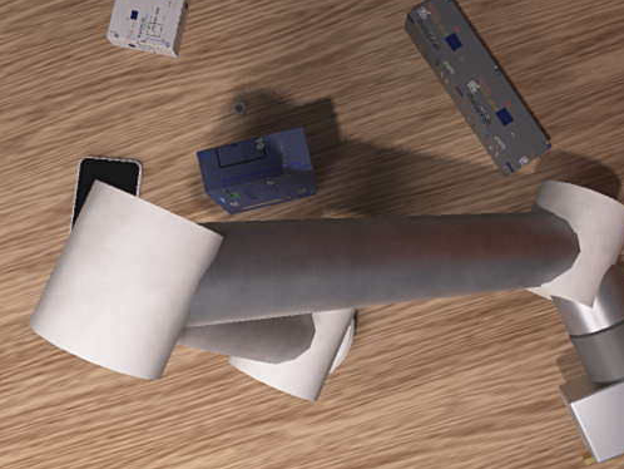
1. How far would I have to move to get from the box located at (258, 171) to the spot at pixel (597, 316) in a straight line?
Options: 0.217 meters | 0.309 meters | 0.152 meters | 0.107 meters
0.309 meters
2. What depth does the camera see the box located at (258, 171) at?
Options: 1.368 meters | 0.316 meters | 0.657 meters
0.657 meters
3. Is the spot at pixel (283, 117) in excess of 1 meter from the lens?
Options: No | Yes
No
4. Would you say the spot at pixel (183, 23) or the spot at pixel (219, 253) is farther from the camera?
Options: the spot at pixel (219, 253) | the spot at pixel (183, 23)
the spot at pixel (183, 23)
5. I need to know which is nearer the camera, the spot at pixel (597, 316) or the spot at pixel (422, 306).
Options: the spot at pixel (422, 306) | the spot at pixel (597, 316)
the spot at pixel (597, 316)
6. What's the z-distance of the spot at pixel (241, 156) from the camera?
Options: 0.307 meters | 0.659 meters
0.659 meters
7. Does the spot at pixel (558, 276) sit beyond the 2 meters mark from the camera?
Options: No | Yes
No
